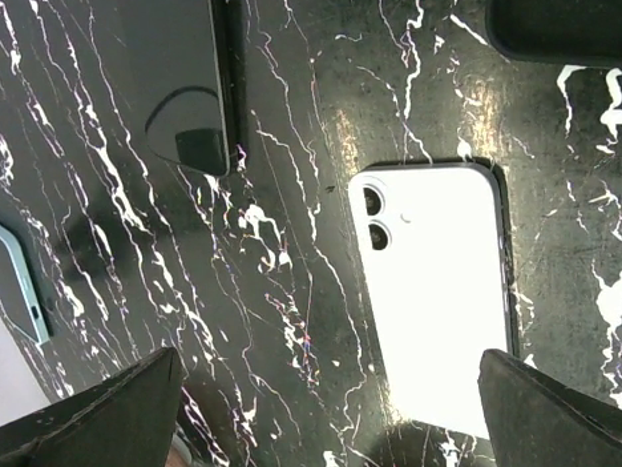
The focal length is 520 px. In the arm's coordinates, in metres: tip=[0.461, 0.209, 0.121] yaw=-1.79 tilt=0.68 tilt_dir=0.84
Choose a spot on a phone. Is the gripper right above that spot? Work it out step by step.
Phone: at (428, 222)
Where the gripper would land: (468, 229)
Gap right in the image ≈ -0.018 m
Gap up in the image ≈ -0.001 m
Image right, in the arm's axes = (cos(yaw), sin(yaw)) = (cos(-1.79), sin(-1.79)) = (-0.217, -0.976)
Image up, in the arm's axes = (-sin(yaw), cos(yaw)) = (0.976, -0.217)
Move = gap right * image right + gap up * image up = -0.018 * (-0.217, -0.976) + (-0.001) * (0.976, -0.217) = (0.003, 0.018) m
Goal = tip + move = (0.461, 0.209) + (0.003, 0.018) = (0.464, 0.227) m
Distance to move = sqrt(0.003^2 + 0.018^2) = 0.018 m
Lined up (within 0.02 m)? 0.018 < 0.02, so yes
